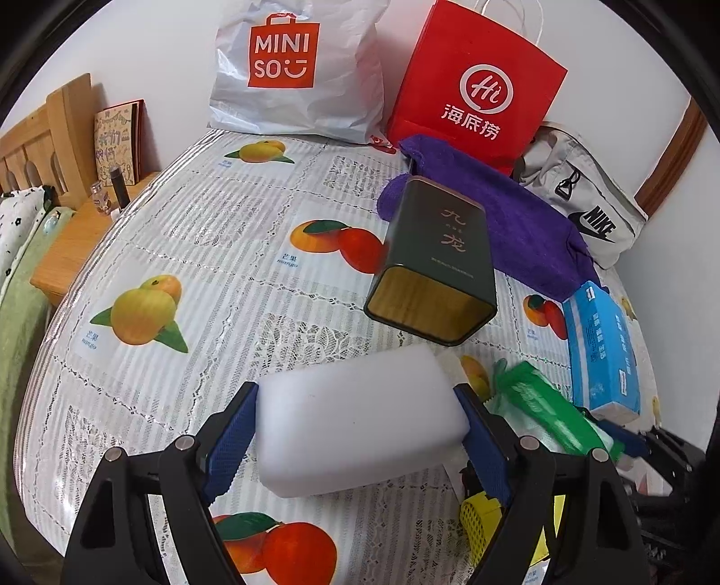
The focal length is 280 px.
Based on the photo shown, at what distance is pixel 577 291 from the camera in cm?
26.0

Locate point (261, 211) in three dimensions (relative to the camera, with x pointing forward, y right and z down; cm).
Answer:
(23.7, -8.8, -9.5)

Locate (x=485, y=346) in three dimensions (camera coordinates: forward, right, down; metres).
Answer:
(0.219, 0.112, 0.029)

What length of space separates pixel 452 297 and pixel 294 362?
108 mm

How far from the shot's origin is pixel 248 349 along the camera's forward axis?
169 mm

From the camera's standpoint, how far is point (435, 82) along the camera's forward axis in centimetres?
28.2

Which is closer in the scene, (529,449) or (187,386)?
(529,449)

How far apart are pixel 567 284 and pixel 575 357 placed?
0.296 ft

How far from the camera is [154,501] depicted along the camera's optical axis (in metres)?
0.100

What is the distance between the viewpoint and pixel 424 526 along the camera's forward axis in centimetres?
13.2

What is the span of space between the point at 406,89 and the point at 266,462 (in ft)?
1.482

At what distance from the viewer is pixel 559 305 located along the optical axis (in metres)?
0.286

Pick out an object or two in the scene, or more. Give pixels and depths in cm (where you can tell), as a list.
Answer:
- grey Nike bag [585,198]
- fruit-print tablecloth [203,270]: 19.0 cm
- white sponge block [356,423]: 9.5 cm
- Miniso bag [293,68]
- dark tin box [437,261]: 16.4 cm
- red paper bag [477,86]

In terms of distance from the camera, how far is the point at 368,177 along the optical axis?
0.312m

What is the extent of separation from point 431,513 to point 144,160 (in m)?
0.849

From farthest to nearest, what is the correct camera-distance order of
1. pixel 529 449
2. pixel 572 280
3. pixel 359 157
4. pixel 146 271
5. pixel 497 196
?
pixel 497 196
pixel 359 157
pixel 572 280
pixel 146 271
pixel 529 449

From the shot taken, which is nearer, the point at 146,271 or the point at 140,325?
the point at 140,325

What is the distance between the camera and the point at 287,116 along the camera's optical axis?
28.4 cm
